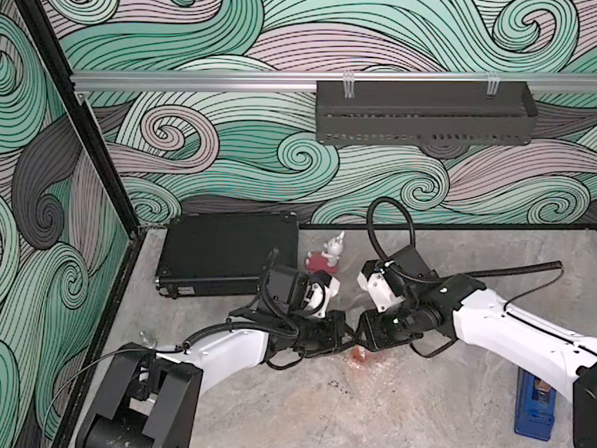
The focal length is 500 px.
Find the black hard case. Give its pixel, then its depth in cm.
(197, 257), 116.3 cm
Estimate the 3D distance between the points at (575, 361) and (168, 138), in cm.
93.2
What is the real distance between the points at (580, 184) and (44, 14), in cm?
115.5
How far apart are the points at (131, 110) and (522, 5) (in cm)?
78.4
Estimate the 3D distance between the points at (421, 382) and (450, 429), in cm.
10.3
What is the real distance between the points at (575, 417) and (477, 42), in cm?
70.9
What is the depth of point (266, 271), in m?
0.765
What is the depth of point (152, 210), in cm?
124.3
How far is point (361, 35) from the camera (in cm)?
90.8
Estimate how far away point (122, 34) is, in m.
0.921
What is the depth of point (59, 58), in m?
0.924
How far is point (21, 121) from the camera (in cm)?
86.6
